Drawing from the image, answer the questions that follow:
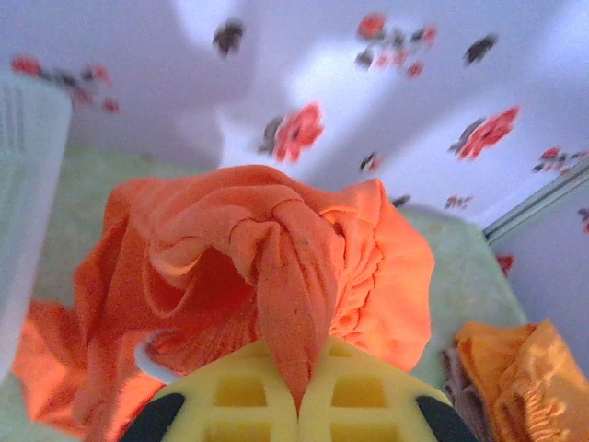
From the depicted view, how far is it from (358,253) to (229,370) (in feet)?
0.16

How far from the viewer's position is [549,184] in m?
0.77

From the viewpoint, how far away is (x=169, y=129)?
0.51 meters

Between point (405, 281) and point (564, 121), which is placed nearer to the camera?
point (405, 281)

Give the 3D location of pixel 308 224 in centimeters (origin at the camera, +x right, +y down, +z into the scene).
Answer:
(0.3, 0.1, 8.7)

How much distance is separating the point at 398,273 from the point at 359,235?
0.02 m

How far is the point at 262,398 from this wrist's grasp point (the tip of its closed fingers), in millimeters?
27

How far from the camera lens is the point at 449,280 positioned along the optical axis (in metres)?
0.69

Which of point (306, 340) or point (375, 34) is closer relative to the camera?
point (306, 340)

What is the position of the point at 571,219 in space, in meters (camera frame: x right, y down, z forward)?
(0.578, -0.002, 0.748)

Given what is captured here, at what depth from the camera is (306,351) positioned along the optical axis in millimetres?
72

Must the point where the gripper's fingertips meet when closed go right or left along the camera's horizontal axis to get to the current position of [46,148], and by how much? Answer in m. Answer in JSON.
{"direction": "left", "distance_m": 0.255}

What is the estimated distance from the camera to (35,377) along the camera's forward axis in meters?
0.31

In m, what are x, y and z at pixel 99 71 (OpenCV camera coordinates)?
(-0.233, -0.178, 0.428)

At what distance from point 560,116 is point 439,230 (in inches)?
11.61

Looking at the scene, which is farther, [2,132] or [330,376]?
[2,132]

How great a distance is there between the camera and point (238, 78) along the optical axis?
18.30 inches

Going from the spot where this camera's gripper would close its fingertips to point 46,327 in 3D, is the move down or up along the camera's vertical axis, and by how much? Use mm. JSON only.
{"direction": "down", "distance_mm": 64}

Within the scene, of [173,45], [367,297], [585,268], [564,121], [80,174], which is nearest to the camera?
[367,297]

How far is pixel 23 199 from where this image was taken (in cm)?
42.0

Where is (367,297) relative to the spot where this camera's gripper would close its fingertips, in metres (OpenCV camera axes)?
(0.022, -0.006, 0.018)

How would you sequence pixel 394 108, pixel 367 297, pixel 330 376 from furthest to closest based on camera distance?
pixel 394 108, pixel 367 297, pixel 330 376

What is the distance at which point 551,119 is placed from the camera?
2.005ft

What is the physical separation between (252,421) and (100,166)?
1.720 feet

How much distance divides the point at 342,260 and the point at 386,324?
3.6cm

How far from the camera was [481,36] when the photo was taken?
0.47m

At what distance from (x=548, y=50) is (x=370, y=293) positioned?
571 mm
